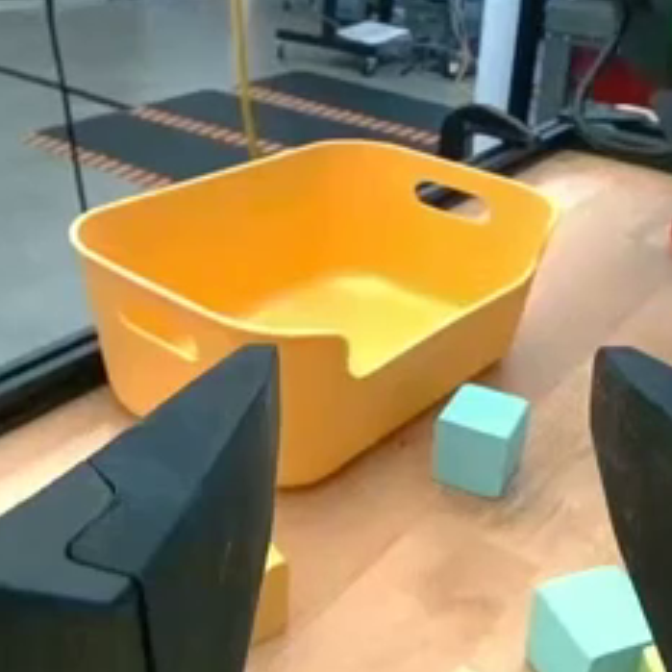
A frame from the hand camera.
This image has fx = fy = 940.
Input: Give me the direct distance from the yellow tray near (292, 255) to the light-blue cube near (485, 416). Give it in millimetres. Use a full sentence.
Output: The distance separating the yellow tray near (292, 255) and the light-blue cube near (485, 416) is roughly 174 millimetres.
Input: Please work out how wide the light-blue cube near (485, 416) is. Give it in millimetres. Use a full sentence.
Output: A gripper closing on the light-blue cube near (485, 416) needs an opening of about 33 millimetres.
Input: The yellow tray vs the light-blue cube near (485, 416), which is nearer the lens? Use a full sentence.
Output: Looking at the yellow tray and the light-blue cube near (485, 416), what sits nearer the lens is the light-blue cube.
